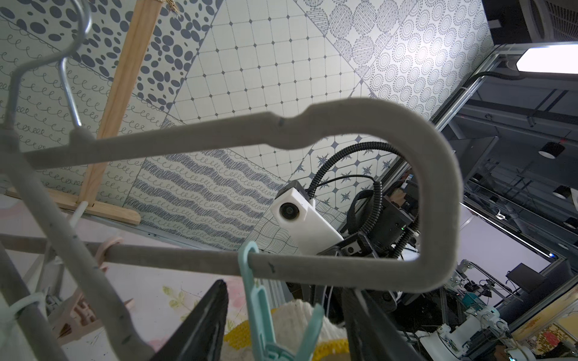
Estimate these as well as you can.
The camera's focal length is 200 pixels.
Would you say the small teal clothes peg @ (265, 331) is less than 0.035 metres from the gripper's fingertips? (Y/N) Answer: Y.
